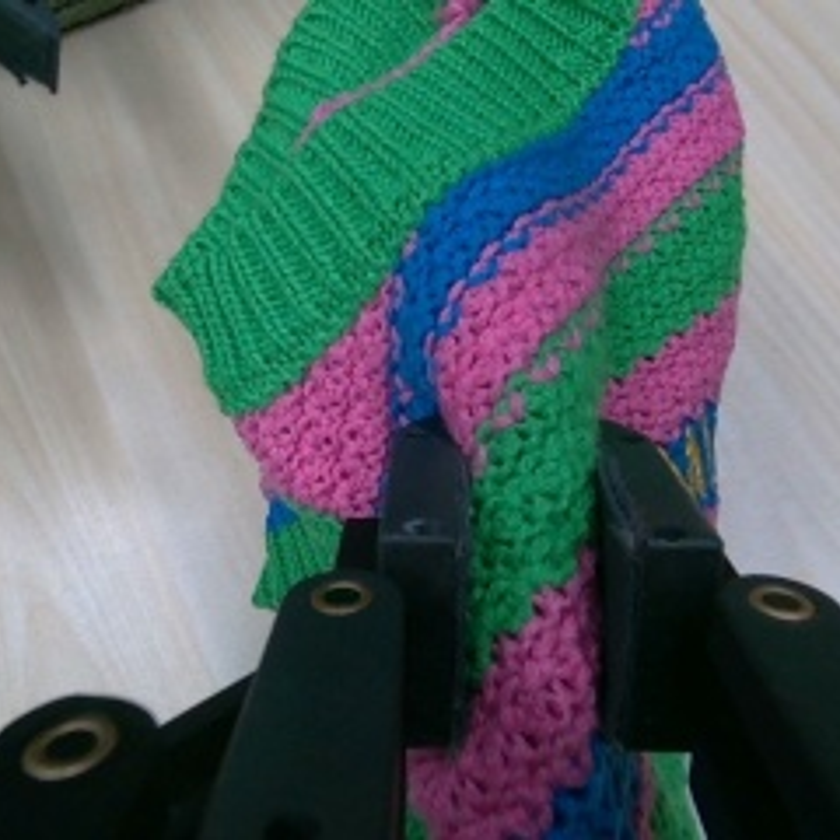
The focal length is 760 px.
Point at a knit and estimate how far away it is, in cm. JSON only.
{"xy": [460, 257], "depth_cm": 9.0}
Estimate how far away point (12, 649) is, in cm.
20.6
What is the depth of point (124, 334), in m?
0.24
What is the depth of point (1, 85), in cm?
28.6
